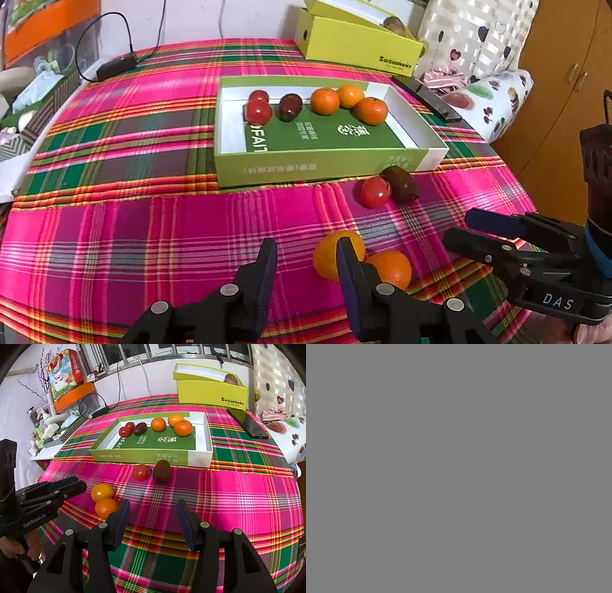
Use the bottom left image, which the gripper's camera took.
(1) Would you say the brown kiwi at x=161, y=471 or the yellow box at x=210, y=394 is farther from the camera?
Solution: yellow box
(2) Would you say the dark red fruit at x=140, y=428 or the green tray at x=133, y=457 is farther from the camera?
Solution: dark red fruit
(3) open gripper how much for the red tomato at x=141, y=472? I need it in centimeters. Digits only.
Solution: 2.9
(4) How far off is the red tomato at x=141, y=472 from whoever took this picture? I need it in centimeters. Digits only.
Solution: 18.2
